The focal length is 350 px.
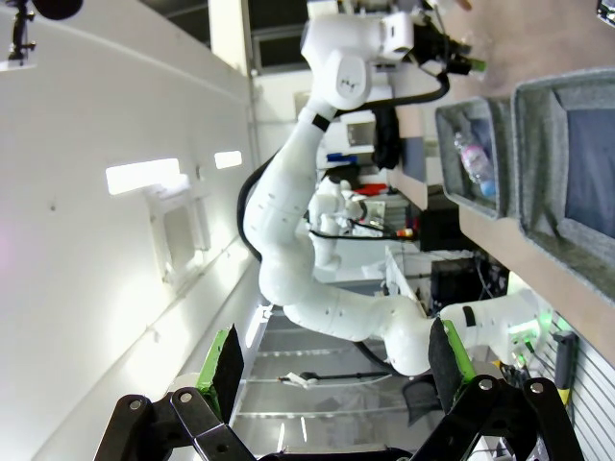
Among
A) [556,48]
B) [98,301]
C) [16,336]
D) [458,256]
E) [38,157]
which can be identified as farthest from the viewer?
[458,256]

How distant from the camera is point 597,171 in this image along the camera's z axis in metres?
0.330

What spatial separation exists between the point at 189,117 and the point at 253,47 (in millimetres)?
2500

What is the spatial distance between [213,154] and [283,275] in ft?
11.037

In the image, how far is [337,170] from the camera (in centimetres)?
507.4

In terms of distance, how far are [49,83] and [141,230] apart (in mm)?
1222

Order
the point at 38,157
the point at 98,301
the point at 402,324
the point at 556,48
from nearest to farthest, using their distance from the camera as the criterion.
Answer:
the point at 556,48, the point at 402,324, the point at 38,157, the point at 98,301

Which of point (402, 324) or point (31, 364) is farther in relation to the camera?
point (31, 364)

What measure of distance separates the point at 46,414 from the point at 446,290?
2.919 meters

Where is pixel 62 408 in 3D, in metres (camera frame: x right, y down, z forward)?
(-1.253, 0.884, 1.367)

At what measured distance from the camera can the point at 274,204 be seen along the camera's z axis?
0.613 meters

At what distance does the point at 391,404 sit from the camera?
327.7 centimetres

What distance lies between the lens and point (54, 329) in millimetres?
1427

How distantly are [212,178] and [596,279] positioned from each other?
11.931 feet

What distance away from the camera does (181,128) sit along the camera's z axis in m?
2.970

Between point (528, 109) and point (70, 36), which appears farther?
point (70, 36)

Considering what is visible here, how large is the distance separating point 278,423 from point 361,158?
153.47 inches

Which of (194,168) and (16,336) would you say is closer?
(16,336)

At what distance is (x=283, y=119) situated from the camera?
17.170 feet

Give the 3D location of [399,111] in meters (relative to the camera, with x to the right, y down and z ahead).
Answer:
(0.572, -0.766, 2.011)

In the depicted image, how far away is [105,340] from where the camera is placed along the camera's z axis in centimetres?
181.5

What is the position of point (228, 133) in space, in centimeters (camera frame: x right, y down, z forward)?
(-93.7, -127.0, 413.8)

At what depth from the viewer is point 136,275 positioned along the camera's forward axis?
2222 millimetres
